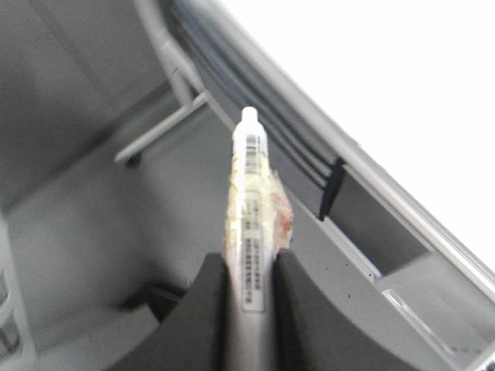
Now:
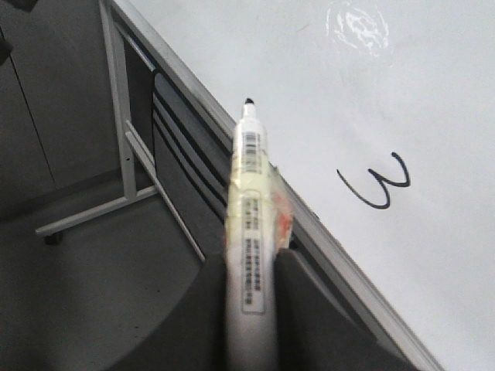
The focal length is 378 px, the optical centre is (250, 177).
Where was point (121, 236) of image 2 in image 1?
[190, 147]
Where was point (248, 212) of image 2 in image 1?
moved
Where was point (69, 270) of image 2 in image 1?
[154, 185]
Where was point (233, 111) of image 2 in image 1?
[245, 27]
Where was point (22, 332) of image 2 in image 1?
[131, 243]
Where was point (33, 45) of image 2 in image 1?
out of view
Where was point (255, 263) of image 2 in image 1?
moved
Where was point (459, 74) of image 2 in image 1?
out of view
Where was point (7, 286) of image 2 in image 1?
[108, 208]
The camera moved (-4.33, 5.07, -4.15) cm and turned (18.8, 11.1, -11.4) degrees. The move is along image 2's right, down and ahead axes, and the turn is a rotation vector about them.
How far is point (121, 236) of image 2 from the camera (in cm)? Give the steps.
Same point in image 1: (190, 147)
Lens distortion: small
With the camera's turn undone = (190, 147) rotated by (-18.8, -11.1, 11.4) degrees = (104, 254)
Shift in y = 254 − 236 = 18 px
Pixels from centre = 254 − 177 = 77 px
Depth = (focal length × move down − pixels from centre × move ahead) / shift = (378 × 5.07 − 77 × (-4.15)) / 18 = (1916.46 − (-319.55)) / 18 = 2236.01 / 18 = 124.2 cm
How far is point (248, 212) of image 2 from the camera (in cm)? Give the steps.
Same point in image 1: it moved, so can't triangulate
Estimated depth ≈ 11.6 cm
